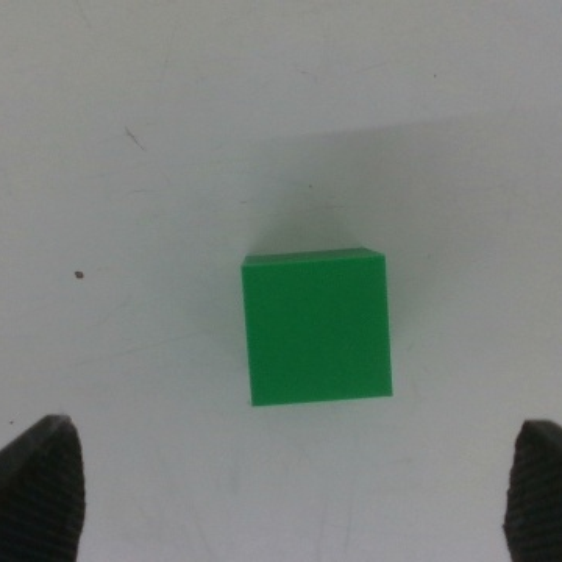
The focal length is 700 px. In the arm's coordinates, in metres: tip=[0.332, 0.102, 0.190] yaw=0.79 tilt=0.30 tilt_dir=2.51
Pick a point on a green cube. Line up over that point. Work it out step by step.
Green cube: at (316, 291)
Going straight down, the gripper lands at: (296, 354)
Gap right in the image ≈ 0.006 m
Gap up in the image ≈ 0.022 m
Image right, in the arm's axes = (cos(yaw), sin(yaw)) = (cos(0.79), sin(0.79)) = (0.704, 0.710)
Image up, in the arm's axes = (-sin(yaw), cos(yaw)) = (-0.710, 0.704)
Move = gap right · image right + gap up · image up = 0.006 · (0.704, 0.710) + 0.022 · (-0.710, 0.704) = (-0.011, 0.020) m
Target = tip + move = (0.332, 0.102) + (-0.011, 0.020) = (0.321, 0.122) m
Distance to move = √((-0.011)² + 0.020²) = 0.023 m
Lined up to begin with (within 0.02 m)? 0.023 ≥ 0.02, so no
